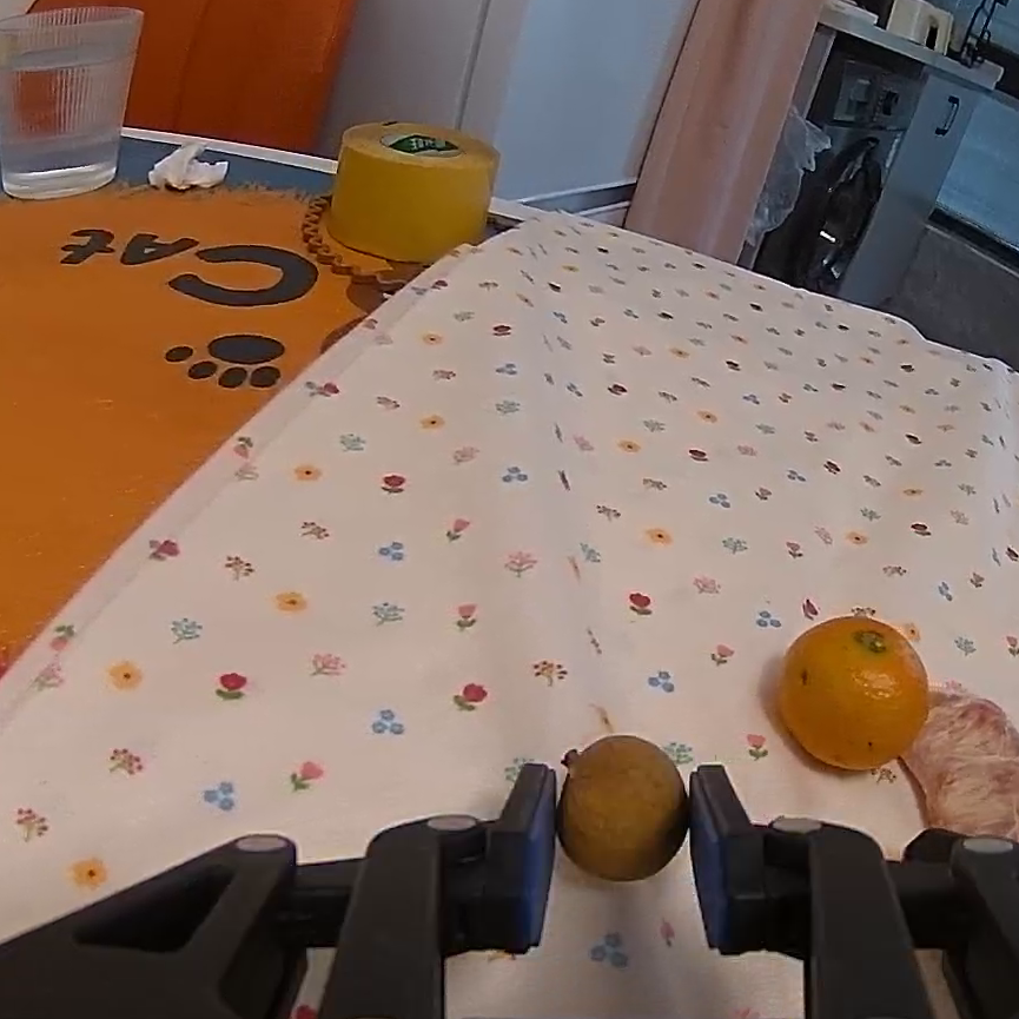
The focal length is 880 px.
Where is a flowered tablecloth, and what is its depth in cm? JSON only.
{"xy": [517, 450], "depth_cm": 25.9}
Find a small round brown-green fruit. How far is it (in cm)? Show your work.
Position in the image: (623, 798)
Endpoints: (623, 735), (623, 881)
Span in pixels = 881 − 735 = 146 px
Physical span ≈ 2.5 cm
Depth = focal length × physical span / span in pixels = 880 × 2.5 / 146 = 15.1 cm
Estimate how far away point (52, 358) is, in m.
0.26
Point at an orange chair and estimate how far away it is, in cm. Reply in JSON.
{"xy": [211, 15], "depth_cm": 76.3}
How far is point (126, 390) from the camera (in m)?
0.26
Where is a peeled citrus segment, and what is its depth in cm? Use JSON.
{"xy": [996, 794], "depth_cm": 21.1}
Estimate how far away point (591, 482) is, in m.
0.29
